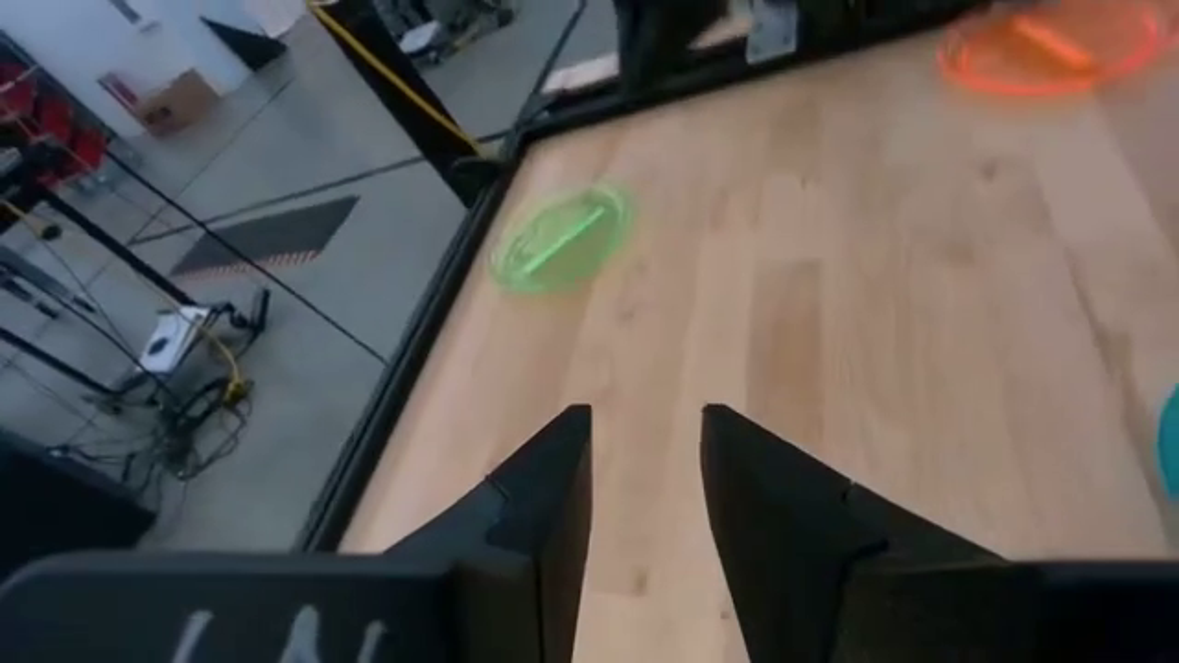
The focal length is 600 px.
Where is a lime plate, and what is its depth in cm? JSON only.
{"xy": [562, 236], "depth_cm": 60.2}
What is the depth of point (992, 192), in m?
0.416
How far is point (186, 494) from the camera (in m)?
2.186
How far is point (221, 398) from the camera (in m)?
2.475
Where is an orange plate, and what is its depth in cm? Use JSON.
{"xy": [1041, 46], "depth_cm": 48.5}
